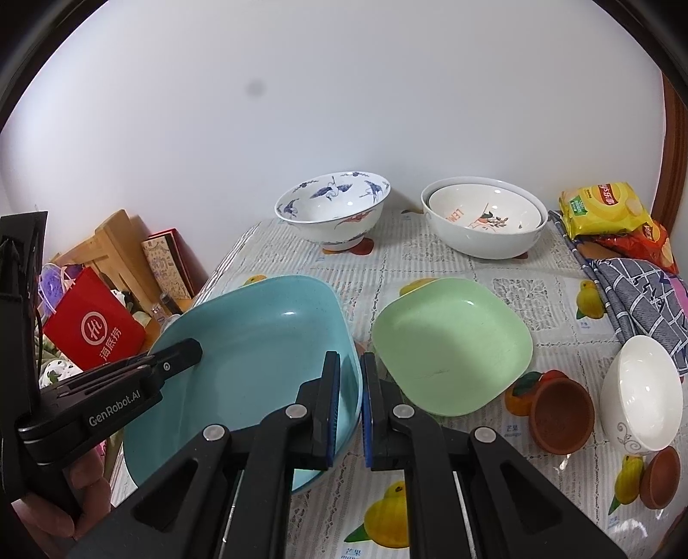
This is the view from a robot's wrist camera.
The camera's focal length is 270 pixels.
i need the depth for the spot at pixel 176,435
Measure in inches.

5.1 inches.

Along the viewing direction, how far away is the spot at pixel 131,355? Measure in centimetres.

54.1 centimetres.

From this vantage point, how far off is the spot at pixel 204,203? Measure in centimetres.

55.4 centimetres.

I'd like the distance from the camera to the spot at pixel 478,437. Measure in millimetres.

61 millimetres.

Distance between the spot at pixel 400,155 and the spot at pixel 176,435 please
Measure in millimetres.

489 millimetres.

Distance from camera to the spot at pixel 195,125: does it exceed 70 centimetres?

No.

